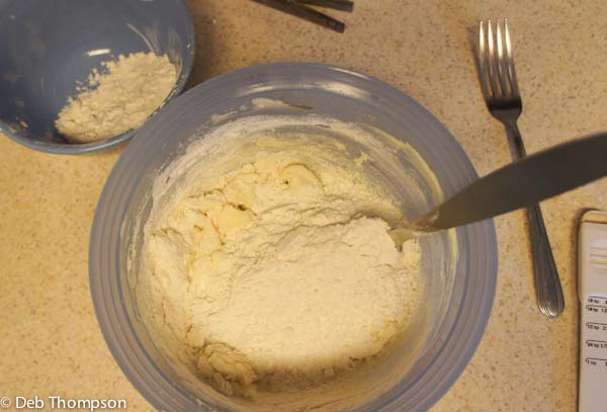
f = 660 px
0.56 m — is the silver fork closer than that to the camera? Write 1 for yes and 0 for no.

1

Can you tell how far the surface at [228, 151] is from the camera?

around 0.39 m

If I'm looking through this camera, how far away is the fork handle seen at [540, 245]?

around 0.39 m

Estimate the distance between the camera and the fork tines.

around 0.43 m

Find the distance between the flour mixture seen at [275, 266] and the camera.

around 0.36 m

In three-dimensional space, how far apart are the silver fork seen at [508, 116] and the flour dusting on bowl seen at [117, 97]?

around 0.25 m

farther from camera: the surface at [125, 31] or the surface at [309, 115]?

the surface at [125, 31]

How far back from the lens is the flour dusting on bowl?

around 0.42 m

